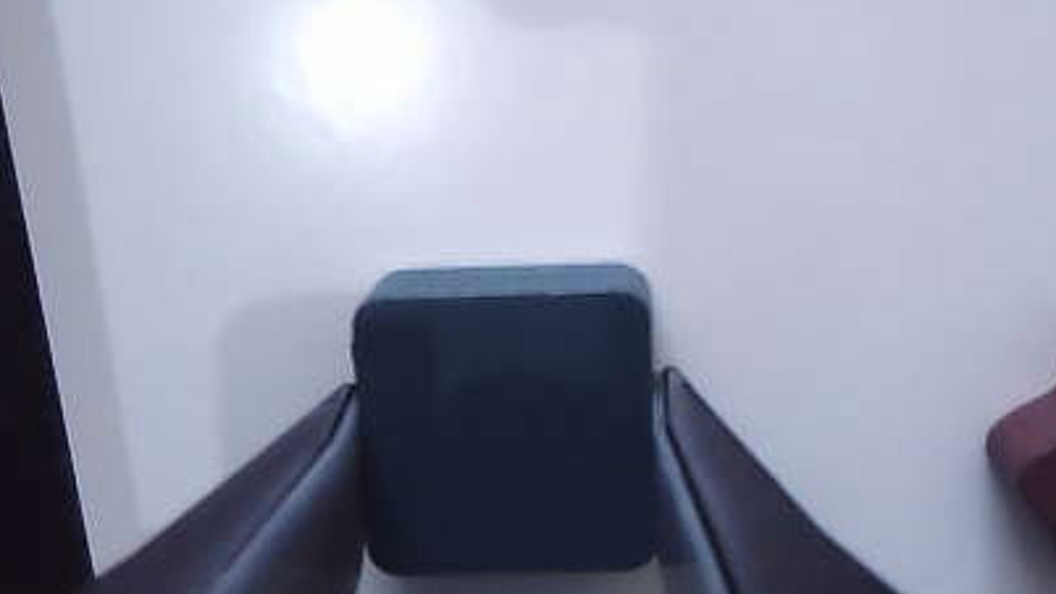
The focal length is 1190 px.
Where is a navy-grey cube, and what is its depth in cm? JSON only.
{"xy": [503, 377], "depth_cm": 12.4}
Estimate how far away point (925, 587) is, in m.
0.142
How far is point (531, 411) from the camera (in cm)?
12.5
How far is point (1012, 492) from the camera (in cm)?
14.0
